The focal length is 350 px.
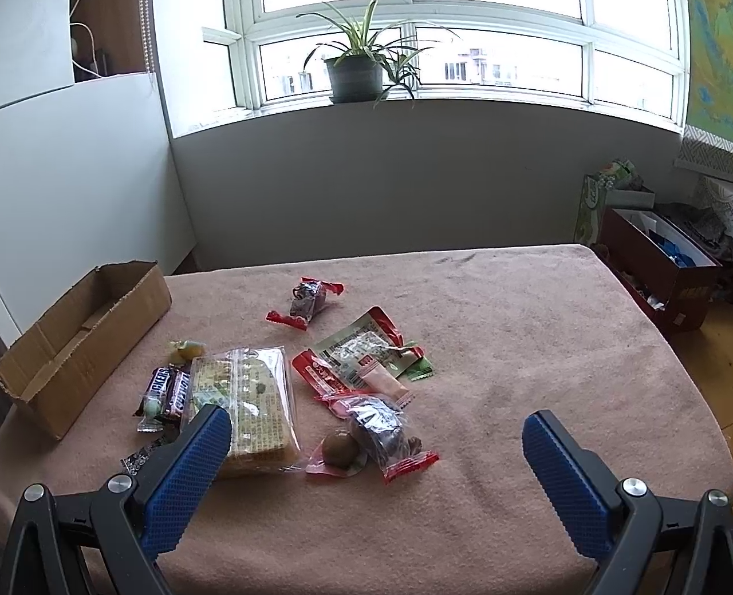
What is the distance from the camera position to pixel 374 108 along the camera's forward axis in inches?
29.55

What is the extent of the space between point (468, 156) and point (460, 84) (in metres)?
0.827

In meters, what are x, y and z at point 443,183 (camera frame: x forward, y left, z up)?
(0.850, -0.194, 0.292)

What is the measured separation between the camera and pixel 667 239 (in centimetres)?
64.5

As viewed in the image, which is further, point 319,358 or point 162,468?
point 319,358

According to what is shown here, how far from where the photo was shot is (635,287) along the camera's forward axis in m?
0.644

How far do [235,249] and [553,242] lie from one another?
0.923m

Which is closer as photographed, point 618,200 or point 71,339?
point 71,339

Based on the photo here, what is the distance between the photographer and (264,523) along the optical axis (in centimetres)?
19.4

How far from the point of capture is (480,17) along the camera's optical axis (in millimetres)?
1115

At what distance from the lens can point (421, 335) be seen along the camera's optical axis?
1.128 feet

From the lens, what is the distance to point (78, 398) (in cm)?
27.1

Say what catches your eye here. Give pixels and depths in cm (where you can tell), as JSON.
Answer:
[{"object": "red-and-green pouch", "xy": [357, 352], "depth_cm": 30.8}, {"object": "red-ended wrapped sweet", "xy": [306, 302], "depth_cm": 36.5}, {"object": "clear cracker pack", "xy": [252, 405]}]

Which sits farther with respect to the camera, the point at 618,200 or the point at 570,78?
the point at 570,78

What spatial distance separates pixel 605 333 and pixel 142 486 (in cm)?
39.0

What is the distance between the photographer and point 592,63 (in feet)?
3.831

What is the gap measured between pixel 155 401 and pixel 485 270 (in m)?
0.395

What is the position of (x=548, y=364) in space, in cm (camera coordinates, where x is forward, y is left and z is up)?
(28.7, -16.6, -6.0)
